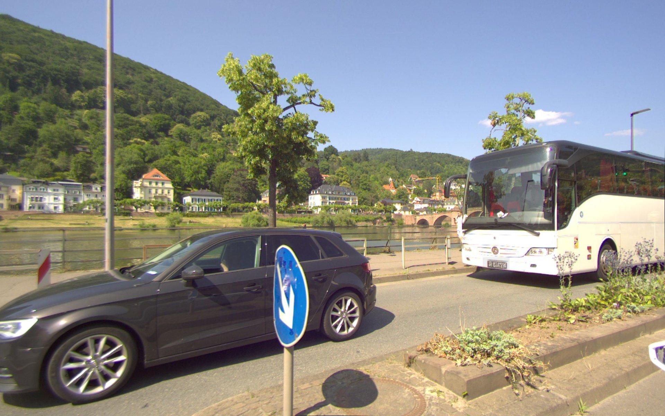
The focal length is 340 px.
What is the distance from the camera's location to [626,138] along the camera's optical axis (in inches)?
743

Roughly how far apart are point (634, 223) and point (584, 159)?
2.62m

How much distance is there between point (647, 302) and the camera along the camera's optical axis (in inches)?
178

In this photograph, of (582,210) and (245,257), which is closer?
(245,257)

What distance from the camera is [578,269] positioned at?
806cm

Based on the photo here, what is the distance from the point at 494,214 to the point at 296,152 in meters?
6.31

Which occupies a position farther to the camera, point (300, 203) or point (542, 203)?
point (300, 203)

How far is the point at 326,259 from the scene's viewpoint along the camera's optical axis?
14.7 feet

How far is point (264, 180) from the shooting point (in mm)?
10284

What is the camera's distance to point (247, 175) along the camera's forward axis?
995 centimetres

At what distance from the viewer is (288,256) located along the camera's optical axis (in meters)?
2.10

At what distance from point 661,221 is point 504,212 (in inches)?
214

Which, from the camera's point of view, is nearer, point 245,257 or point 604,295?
point 245,257

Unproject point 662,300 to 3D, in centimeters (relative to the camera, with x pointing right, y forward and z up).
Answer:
(450, 469, -118)

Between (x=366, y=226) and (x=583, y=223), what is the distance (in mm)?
7176

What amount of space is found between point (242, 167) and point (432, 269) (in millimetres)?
6213

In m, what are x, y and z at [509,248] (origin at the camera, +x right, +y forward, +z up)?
(4.16, 8.13, -0.86)

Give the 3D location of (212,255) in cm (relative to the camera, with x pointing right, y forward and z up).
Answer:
(-130, 363, -46)

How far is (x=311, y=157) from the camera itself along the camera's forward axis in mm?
10650

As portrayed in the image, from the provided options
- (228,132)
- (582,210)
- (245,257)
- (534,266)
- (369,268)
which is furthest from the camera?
(228,132)

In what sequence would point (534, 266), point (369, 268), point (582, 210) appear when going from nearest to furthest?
point (369, 268)
point (534, 266)
point (582, 210)

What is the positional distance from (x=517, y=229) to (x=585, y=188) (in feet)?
7.83

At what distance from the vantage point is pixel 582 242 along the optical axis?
26.8ft
